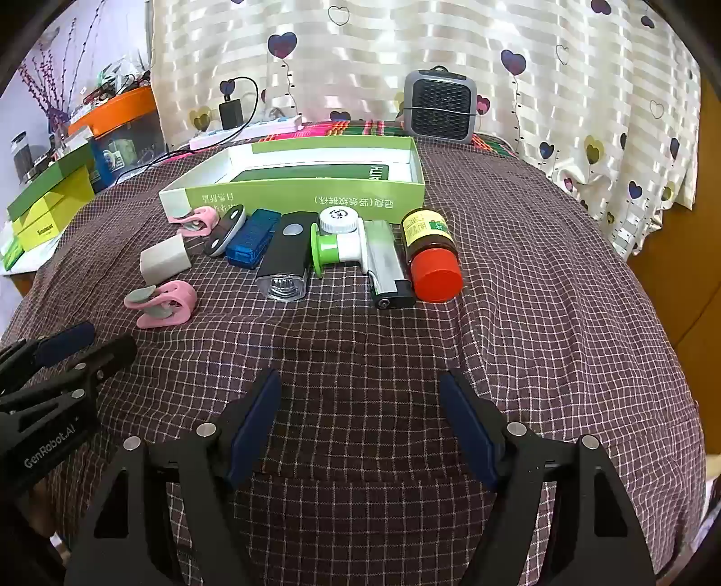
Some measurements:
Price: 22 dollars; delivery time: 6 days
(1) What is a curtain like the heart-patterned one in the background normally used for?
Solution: It is used to cover a window and block light or give privacy.
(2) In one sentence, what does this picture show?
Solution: Robot grippers are in front of a cloth-covered table holding a row of small items, including pink clips and a red-capped bottle, with an open box behind them.
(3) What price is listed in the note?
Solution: 22 dollars
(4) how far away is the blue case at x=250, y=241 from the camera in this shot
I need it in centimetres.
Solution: 17.3 centimeters
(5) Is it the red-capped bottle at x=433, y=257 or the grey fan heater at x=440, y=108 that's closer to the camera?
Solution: the red-capped bottle
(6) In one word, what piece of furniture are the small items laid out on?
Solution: Table
